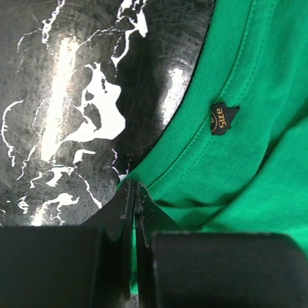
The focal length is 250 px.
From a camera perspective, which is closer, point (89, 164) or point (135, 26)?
point (135, 26)

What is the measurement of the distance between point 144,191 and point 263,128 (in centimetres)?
7.0

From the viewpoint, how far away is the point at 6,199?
147 millimetres

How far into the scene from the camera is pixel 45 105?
0.124m

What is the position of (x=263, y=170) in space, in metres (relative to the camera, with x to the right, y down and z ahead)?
(0.061, 0.009, 0.143)

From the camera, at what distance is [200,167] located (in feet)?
0.469

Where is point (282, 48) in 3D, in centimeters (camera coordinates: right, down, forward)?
(5.8, -4.8, 11.7)

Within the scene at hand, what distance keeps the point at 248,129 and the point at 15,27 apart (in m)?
0.122

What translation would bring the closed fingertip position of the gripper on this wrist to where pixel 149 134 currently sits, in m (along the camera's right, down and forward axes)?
(0.009, -0.031, -0.011)

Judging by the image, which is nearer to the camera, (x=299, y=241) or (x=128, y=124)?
(x=128, y=124)

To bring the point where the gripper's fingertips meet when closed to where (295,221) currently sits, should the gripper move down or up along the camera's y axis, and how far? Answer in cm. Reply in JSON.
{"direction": "down", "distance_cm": 2.1}

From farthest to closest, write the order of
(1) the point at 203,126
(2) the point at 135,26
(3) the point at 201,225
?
1. (3) the point at 201,225
2. (1) the point at 203,126
3. (2) the point at 135,26

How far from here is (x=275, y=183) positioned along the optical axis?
0.480 ft

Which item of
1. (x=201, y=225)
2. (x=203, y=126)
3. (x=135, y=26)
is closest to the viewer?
(x=135, y=26)

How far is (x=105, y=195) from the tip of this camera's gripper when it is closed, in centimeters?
2.0

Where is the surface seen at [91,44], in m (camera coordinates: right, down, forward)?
(-0.029, -0.051, 0.114)

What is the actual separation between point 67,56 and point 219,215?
0.123 meters

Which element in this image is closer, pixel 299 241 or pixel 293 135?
pixel 293 135

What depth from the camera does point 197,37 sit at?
11.8 centimetres

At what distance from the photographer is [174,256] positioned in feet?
0.107

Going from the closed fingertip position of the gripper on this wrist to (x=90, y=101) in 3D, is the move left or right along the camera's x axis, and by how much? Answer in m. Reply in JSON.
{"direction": "left", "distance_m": 0.021}

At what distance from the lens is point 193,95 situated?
0.421 feet

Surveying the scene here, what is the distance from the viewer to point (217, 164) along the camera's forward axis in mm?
142

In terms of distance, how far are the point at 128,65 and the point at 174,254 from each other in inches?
4.12

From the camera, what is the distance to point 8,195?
14.6cm

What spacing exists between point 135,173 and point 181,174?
2.7 cm
